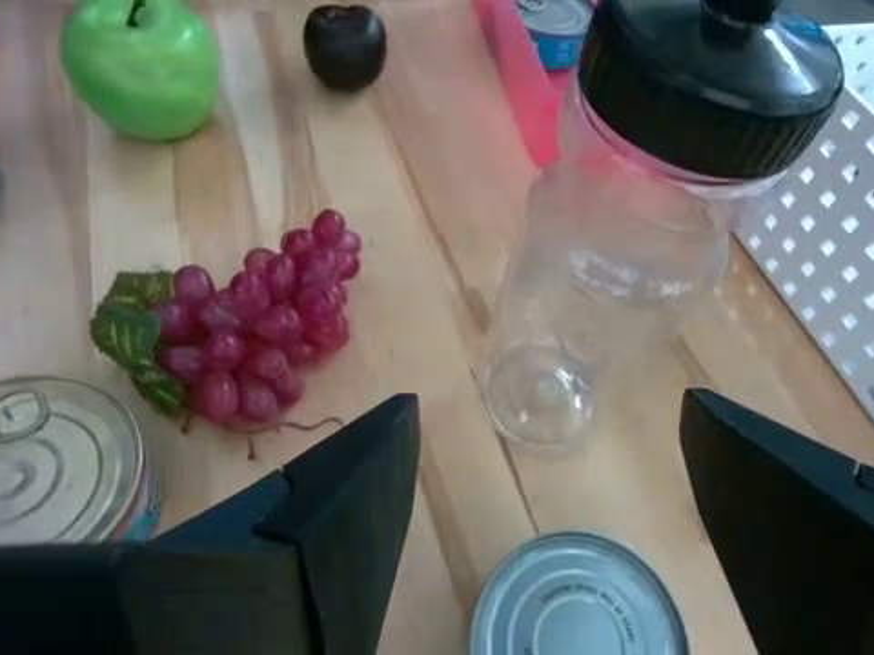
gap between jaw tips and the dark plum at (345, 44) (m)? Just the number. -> 0.369
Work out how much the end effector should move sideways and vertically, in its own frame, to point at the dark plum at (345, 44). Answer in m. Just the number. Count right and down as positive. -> (-0.119, -0.091)
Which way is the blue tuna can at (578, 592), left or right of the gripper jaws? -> right
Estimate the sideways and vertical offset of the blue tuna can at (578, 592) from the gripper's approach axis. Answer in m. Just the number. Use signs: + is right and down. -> (0.017, 0.124)
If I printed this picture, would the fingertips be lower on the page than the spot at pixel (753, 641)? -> no
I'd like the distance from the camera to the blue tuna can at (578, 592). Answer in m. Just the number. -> 0.231
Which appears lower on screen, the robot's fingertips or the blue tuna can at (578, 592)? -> the blue tuna can at (578, 592)
